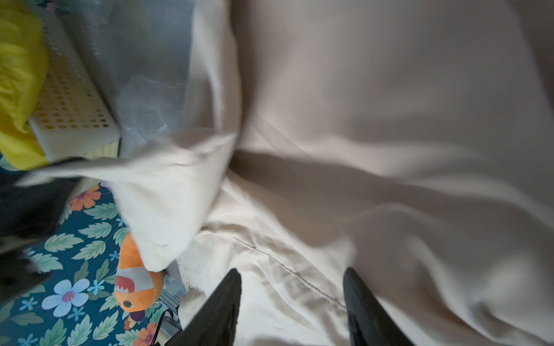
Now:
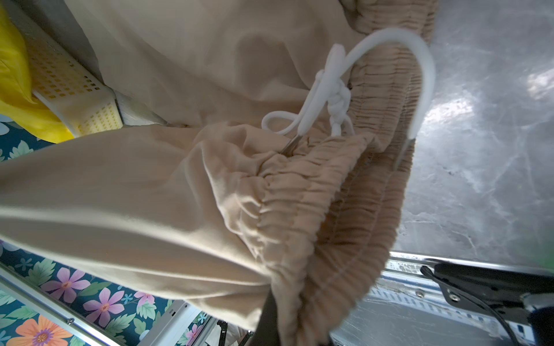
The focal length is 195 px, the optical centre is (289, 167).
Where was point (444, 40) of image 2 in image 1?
out of view
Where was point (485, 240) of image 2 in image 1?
out of view
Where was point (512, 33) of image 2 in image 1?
out of view
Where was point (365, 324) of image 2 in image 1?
out of view
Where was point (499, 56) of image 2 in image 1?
out of view
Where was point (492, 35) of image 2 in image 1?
out of view
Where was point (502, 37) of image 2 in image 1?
out of view
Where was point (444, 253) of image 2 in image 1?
out of view
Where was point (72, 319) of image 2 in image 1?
out of view
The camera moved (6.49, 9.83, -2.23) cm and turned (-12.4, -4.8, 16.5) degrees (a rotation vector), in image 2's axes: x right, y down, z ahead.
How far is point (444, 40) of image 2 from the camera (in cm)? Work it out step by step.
Match in image 1: out of view, so can't triangulate
Depth by eye: about 11.8 cm
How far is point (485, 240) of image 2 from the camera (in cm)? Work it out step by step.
Match in image 1: out of view, so can't triangulate
Depth by eye: about 18.4 cm
